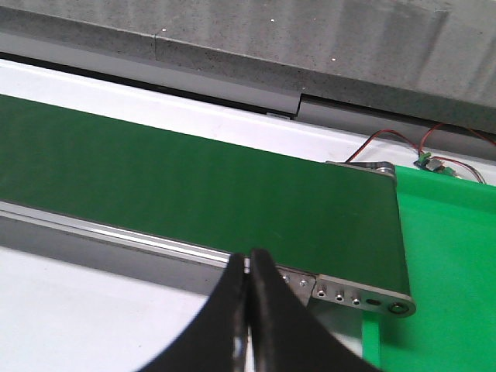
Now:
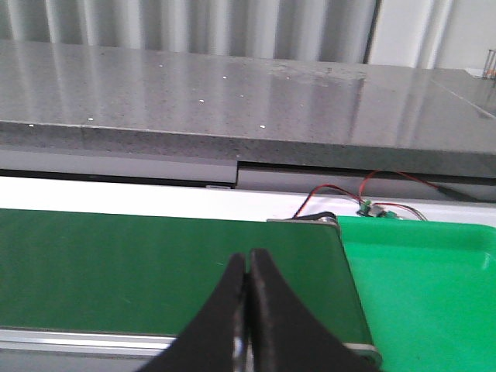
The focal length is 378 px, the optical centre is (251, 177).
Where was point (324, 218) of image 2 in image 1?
[382, 169]
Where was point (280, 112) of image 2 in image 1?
[353, 45]
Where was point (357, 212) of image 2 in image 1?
[414, 163]
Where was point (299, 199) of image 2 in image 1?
[358, 141]
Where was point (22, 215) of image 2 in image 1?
[103, 122]
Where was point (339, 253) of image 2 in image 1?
[392, 205]
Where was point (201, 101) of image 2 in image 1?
[272, 20]
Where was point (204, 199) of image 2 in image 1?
[264, 127]
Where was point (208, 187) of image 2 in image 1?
[268, 114]
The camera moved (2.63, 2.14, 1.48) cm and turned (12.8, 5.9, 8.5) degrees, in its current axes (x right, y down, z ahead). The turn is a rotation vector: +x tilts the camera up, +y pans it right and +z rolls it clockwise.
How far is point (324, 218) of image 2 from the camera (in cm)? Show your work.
Same point in image 1: (382, 169)
Lens distortion: small
Without the rotation = (382, 169) rotated by (-12.8, -5.9, -8.5) degrees = (345, 237)
Parallax in x = 345 - 324 = 21 px
Pixels from centre = 345 - 251 = 94 px
Depth = (focal length * move right - pixels from centre * move ahead) / parallax = (378 * 2.63 - 94 * 1.48) / 21 = (994.14 - 139.12) / 21 = 855.02 / 21 = 40.7 cm
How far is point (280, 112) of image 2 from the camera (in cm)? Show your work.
Same point in image 1: (353, 45)
Lens distortion: small
Without the rotation = (353, 45) rotated by (-12.8, -5.9, -8.5) degrees = (295, 126)
Parallax in x = 295 - 280 = 15 px
Pixels from centre = 295 - 251 = 44 px
Depth = (focal length * move right - pixels from centre * move ahead) / parallax = (378 * 2.63 - 44 * 1.48) / 15 = (994.14 - 65.12) / 15 = 929.02 / 15 = 61.9 cm
